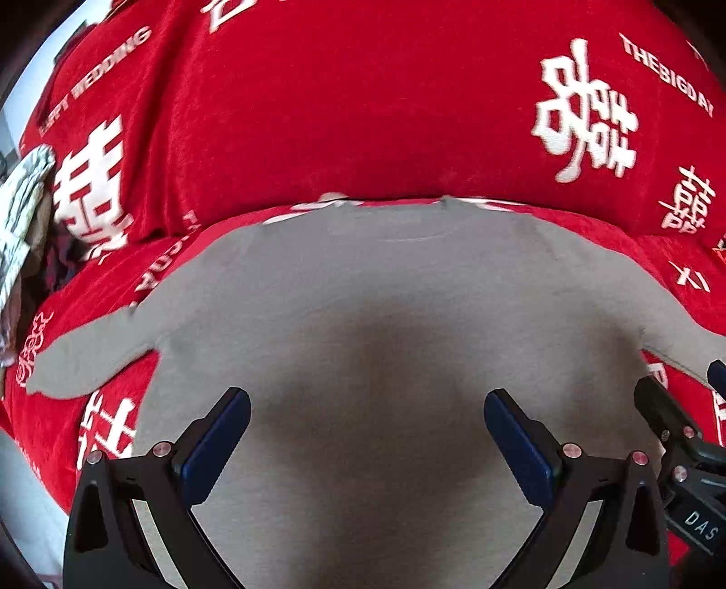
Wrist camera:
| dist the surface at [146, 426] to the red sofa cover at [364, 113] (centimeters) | 36.0 |
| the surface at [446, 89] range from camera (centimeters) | 21.9 |
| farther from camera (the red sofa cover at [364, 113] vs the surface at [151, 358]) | red sofa cover at [364, 113] |
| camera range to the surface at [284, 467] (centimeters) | 14.4 |
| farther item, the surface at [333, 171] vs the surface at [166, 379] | surface at [333, 171] |
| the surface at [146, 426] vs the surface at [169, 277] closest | surface at [146, 426] |
